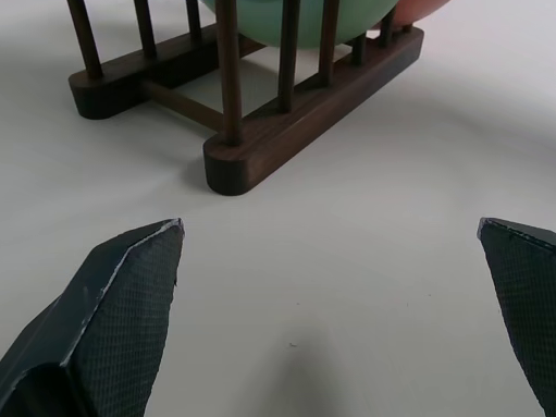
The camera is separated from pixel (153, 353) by 8 cm.
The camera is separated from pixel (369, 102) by 28 cm.
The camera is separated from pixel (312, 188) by 22 cm.
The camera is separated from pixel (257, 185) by 21 cm.
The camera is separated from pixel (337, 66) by 27 cm.
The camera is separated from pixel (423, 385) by 13 cm.
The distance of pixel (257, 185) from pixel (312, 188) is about 3 cm.
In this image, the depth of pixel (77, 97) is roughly 24 cm.
